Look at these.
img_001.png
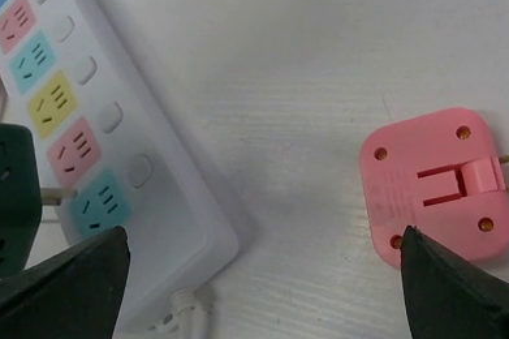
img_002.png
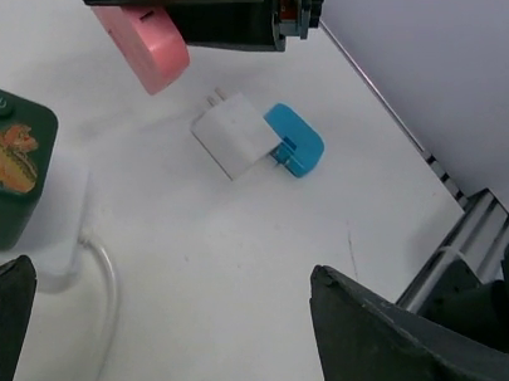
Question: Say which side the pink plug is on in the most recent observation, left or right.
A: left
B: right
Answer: A

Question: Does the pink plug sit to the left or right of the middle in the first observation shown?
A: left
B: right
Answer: B

